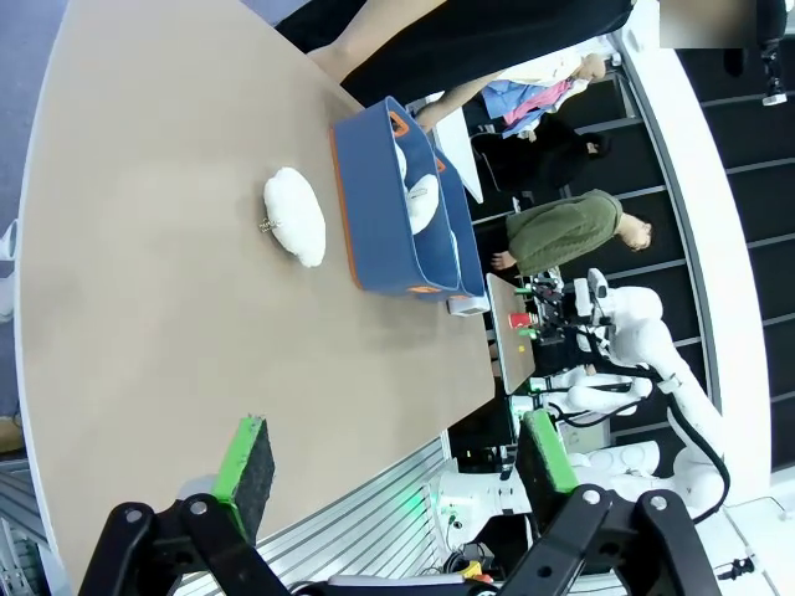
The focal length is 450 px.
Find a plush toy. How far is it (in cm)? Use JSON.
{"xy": [296, 222], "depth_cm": 44.7}
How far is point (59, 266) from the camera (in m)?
0.242
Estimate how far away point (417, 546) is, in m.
0.941
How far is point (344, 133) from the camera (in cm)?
61.6
